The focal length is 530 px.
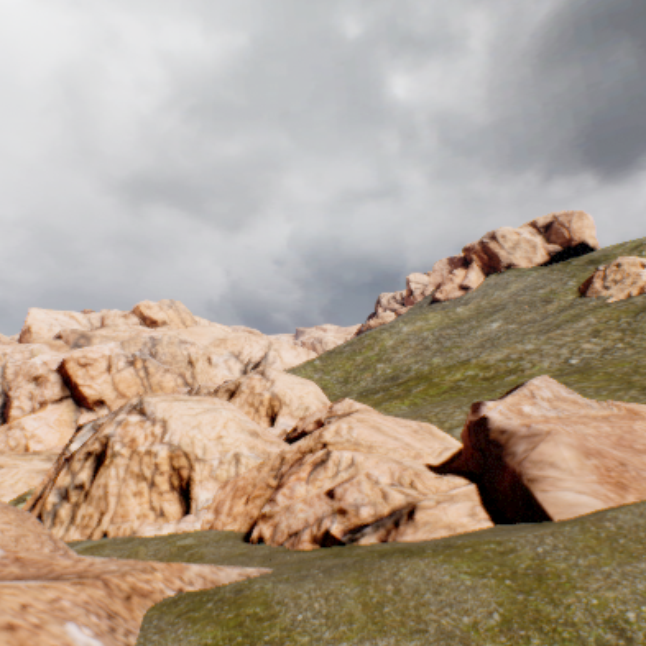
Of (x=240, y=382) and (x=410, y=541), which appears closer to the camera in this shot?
(x=410, y=541)

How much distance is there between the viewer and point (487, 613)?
5.66m

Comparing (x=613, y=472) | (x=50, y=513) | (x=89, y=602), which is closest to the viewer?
(x=89, y=602)

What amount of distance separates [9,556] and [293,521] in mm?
8082

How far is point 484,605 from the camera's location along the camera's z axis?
582cm

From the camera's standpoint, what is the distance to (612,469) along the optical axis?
10.6 m

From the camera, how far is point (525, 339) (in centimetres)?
6611

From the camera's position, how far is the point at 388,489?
43.6 ft

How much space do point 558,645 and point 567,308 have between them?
264 feet

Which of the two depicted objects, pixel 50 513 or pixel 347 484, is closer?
pixel 347 484

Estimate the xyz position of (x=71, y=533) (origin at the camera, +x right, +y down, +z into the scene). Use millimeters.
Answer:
(-10444, 8668, 21277)

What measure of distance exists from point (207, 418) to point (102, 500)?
5495 mm

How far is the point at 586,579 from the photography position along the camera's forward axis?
612cm

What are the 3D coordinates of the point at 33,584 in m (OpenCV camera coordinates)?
(-3.49, 3.13, 6.18)

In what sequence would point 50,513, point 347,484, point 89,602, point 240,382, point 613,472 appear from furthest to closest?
point 240,382 > point 50,513 > point 347,484 > point 613,472 > point 89,602

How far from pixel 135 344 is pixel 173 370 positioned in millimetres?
7006

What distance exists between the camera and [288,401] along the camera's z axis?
121ft

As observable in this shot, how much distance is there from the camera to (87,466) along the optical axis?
23237mm

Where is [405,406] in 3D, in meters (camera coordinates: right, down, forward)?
(6.88, 7.27, 47.20)

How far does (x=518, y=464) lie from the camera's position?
461 inches

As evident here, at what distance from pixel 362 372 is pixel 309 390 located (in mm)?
42456

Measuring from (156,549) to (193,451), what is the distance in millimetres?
5722
